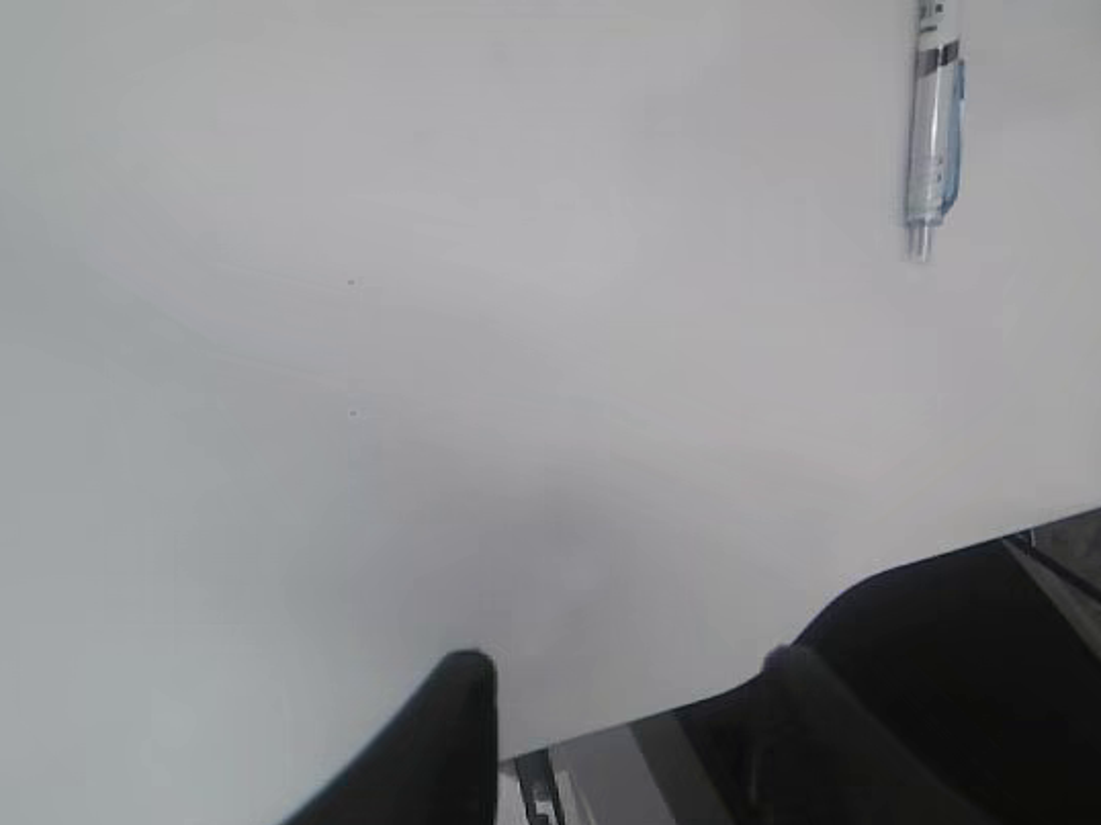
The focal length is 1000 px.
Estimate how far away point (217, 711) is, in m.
0.298
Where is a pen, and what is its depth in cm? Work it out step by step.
Location: (934, 142)
Endpoints: (909, 129), (960, 132)
Size in the image = √((960 - 909)² + (132 - 129)²) = 51 px
Real size ≈ 1.5 cm
Distance from the camera = focal length · real size / size in the image = 1000 · 1.5 / 51 = 29.4 cm
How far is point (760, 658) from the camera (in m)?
0.326
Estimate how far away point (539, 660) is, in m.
0.314
